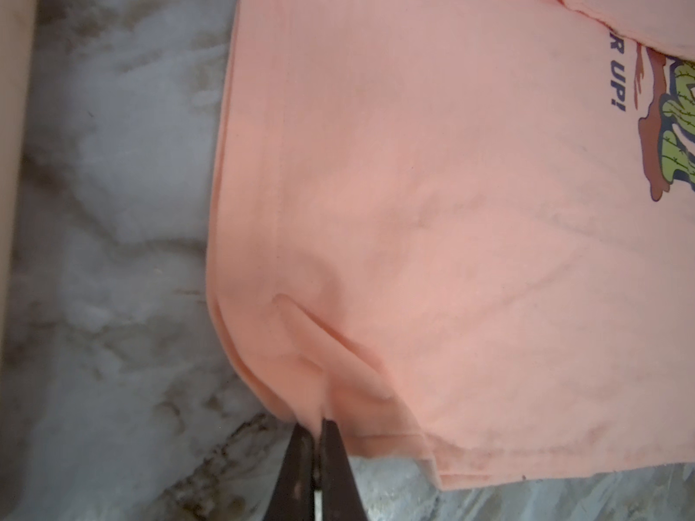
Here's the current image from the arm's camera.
- How far off is the spot at pixel (266, 204) from whoever took this picture?
- I'd estimate 0.106 m.
- How far off is the spot at pixel (119, 70) from whoever took this picture?
- I'd estimate 0.093 m.
- How far off is the spot at pixel (189, 239) from whoever took this picture?
- I'd estimate 0.095 m.
- How far off is the spot at pixel (441, 231) from whoever took this picture?
- I'd estimate 0.133 m.
